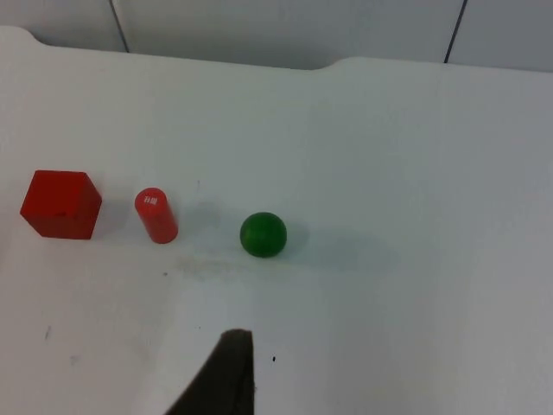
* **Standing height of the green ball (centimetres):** 3.9
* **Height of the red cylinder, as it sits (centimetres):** 6.1
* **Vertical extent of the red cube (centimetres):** 5.1
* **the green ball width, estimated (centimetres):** 4.3
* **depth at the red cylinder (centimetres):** 47.2
